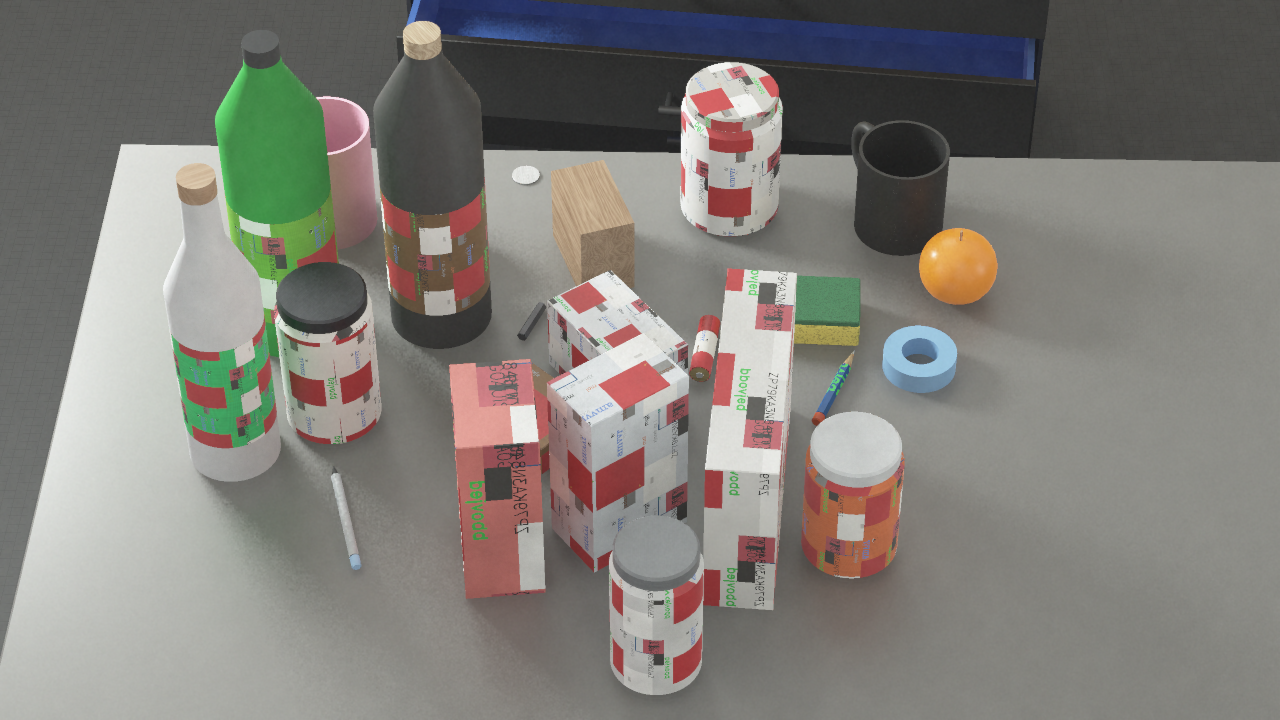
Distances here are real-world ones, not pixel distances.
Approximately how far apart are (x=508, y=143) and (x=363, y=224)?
1.084 meters

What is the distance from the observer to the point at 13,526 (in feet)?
10.538

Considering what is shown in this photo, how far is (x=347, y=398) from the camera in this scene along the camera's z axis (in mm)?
2380

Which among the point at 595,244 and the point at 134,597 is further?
the point at 595,244

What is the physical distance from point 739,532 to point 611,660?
0.140 metres

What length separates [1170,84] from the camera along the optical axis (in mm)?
3754

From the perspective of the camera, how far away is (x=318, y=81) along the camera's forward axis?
148.12 inches

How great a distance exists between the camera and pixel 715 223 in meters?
2.586

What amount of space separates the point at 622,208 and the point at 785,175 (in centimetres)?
21.2

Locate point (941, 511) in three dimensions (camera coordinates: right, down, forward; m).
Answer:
(0.246, 0.124, 2.365)

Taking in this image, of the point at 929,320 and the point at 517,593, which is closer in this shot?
the point at 517,593

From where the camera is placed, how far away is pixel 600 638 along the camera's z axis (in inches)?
89.39

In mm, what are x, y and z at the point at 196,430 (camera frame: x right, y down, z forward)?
(-361, 57, 2359)

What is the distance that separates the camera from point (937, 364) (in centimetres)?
245.9

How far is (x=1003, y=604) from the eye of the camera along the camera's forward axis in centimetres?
229.4

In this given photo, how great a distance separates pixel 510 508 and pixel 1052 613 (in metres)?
0.438
